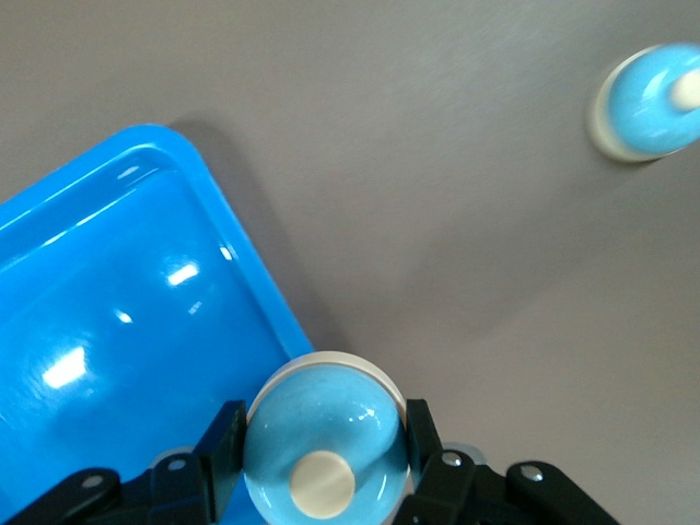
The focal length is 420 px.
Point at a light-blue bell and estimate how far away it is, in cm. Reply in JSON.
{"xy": [645, 108], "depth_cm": 23.3}
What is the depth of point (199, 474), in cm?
10.9
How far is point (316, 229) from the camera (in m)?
0.29
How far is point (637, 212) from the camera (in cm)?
27.6
